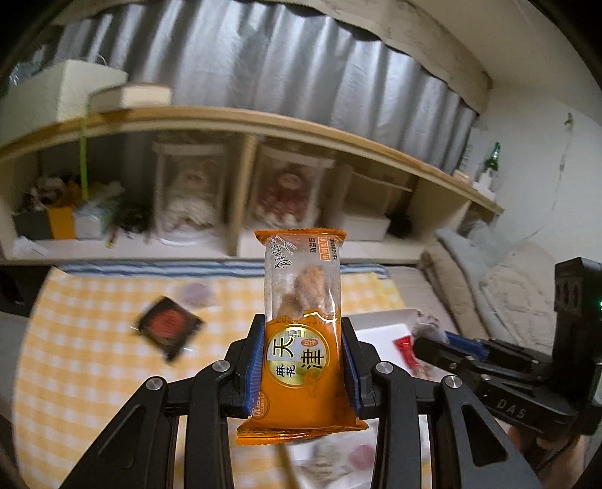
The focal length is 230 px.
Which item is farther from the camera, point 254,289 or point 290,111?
point 290,111

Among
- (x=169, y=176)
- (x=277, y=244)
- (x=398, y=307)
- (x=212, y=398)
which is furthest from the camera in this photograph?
(x=398, y=307)

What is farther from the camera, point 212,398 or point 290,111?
point 290,111

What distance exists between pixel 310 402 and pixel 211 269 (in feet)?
1.222

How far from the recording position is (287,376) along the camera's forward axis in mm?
90

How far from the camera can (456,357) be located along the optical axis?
0.119 meters

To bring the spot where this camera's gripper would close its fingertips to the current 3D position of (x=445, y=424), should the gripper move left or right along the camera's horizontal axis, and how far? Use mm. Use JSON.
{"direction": "right", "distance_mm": 45}

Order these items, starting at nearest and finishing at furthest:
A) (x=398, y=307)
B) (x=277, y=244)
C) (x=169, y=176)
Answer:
(x=277, y=244) < (x=169, y=176) < (x=398, y=307)

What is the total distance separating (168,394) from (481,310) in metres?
0.647

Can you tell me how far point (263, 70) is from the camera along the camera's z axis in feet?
1.589

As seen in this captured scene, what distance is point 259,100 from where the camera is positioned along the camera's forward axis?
0.540m

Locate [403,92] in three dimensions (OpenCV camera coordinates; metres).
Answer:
(0.359, -0.590, 0.611)

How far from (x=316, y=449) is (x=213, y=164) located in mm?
513

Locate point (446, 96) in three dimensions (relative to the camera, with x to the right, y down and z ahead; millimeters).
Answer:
(603, -681, 651)

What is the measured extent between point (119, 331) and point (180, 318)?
0.109 metres

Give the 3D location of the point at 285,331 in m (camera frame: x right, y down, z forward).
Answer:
(-0.007, 0.031, 0.099)

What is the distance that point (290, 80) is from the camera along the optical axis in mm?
522

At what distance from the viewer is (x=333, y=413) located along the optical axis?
0.266ft

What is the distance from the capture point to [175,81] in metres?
0.411

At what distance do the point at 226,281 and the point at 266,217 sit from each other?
0.204 metres

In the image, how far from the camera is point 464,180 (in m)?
0.645

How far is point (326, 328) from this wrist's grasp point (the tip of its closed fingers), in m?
0.033

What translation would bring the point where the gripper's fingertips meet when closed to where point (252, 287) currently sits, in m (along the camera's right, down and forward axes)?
(-0.085, 0.012, 0.282)

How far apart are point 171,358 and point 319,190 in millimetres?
435

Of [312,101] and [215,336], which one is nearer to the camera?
[215,336]

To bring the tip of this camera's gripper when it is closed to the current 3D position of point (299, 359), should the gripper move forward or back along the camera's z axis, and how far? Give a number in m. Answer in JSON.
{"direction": "back", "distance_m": 0.037}

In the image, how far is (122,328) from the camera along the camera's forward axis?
27.0cm
